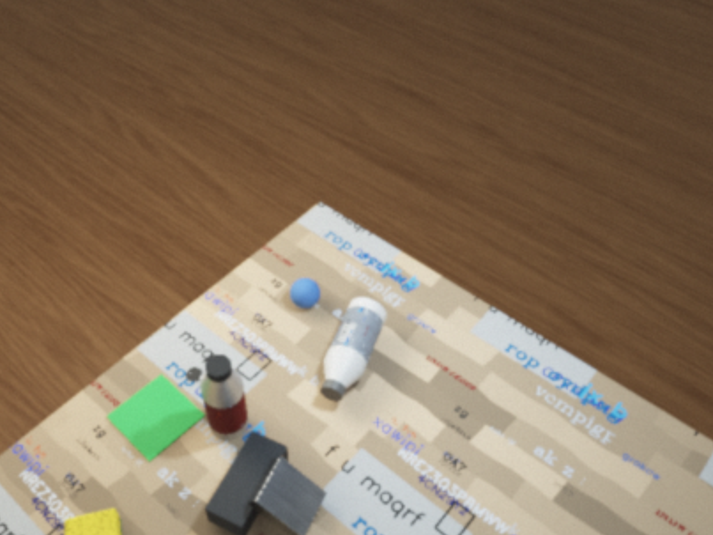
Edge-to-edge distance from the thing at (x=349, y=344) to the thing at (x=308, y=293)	0.046 m
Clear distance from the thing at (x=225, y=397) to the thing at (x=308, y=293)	0.166 m
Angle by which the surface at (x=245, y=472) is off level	0 degrees
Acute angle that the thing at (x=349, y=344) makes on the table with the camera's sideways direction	70 degrees
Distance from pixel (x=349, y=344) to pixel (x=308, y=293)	0.111 m
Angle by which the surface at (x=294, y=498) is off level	34 degrees
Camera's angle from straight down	41 degrees
